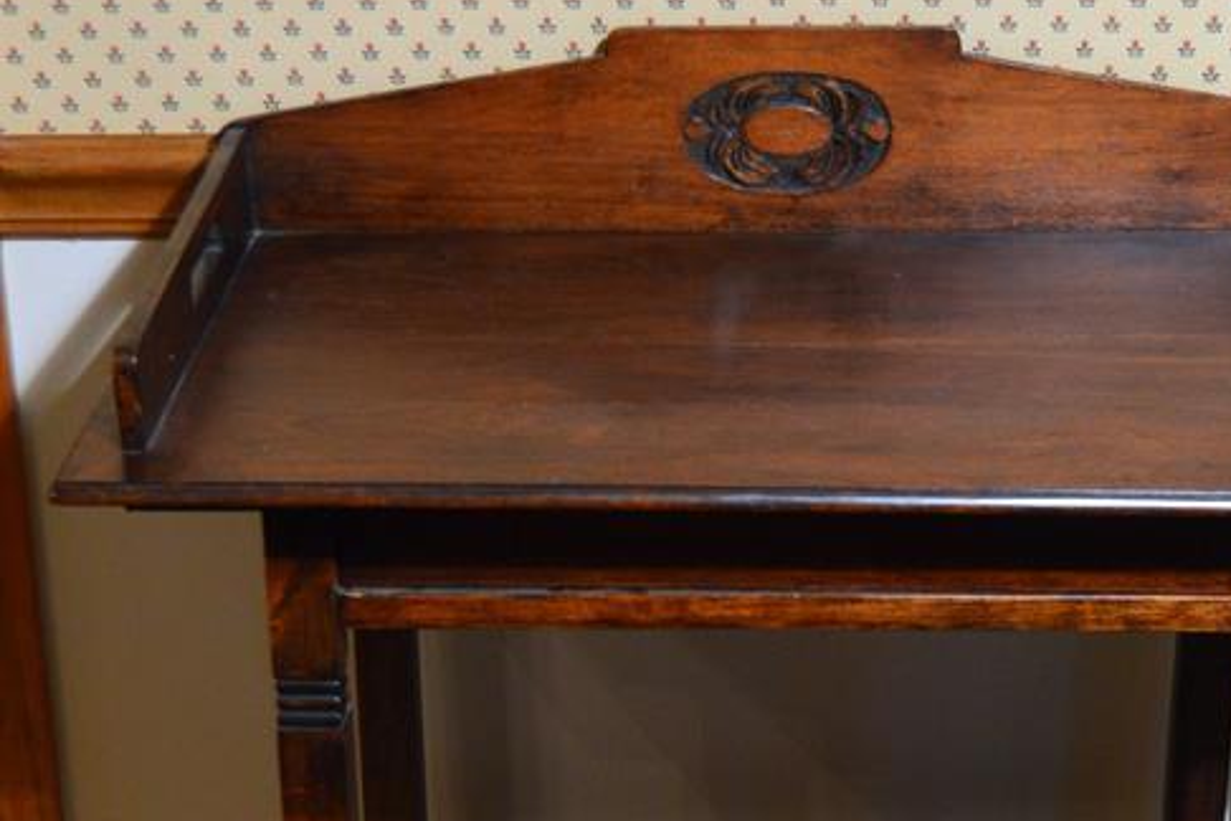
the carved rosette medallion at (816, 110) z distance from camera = 236 centimeters
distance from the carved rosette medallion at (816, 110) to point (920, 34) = 8 centimeters
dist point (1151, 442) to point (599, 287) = 38 centimeters
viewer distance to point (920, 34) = 234 centimeters
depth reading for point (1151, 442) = 210 centimeters
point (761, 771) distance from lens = 260 centimeters
